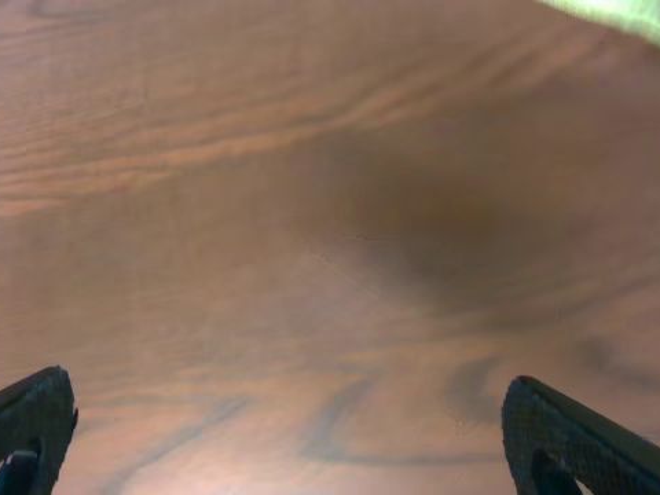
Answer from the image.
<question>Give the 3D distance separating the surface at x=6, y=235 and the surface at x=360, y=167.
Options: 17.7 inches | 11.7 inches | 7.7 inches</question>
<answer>11.7 inches</answer>
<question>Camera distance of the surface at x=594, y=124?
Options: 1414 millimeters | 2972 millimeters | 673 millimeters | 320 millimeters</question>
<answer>320 millimeters</answer>
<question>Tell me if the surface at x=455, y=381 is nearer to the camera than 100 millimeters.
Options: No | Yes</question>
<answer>No</answer>
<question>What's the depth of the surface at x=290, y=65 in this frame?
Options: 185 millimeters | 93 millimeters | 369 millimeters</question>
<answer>369 millimeters</answer>
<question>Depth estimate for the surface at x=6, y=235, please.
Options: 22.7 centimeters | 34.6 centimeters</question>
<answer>34.6 centimeters</answer>
